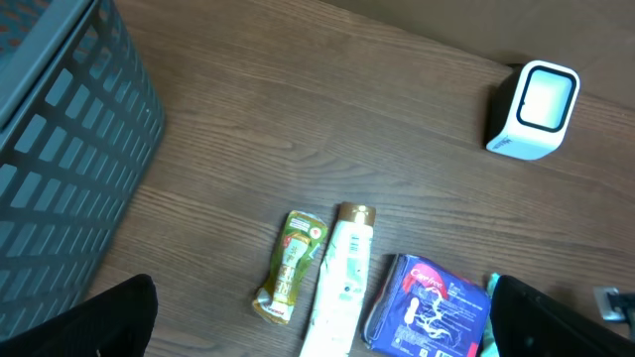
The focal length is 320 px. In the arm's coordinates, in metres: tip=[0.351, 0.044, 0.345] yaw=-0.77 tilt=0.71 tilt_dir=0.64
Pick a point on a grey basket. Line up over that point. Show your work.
Grey basket: pixel (82, 117)
Going straight down, the gripper lands at: (282, 266)
Offset right in the picture ≈ -0.168 m
Offset up in the picture ≈ 0.117 m
Picture right, in the arm's axes = (cos(yaw), sin(yaw)) = (cos(-0.77), sin(-0.77)) = (0.718, -0.696)
Picture up, in the arm's axes = (-sin(yaw), cos(yaw)) = (0.696, 0.718)
Move = offset right × picture right + offset up × picture up = -0.168 × (0.718, -0.696) + 0.117 × (0.696, 0.718) = (-0.039, 0.201) m
New position = tip + move = (0.351, 0.044) + (-0.039, 0.201) = (0.312, 0.245) m
Distance to move = √((-0.039)² + 0.201²) = 0.205 m
Lined up already (within 0.02 m)? 0.205 ≥ 0.02, so no
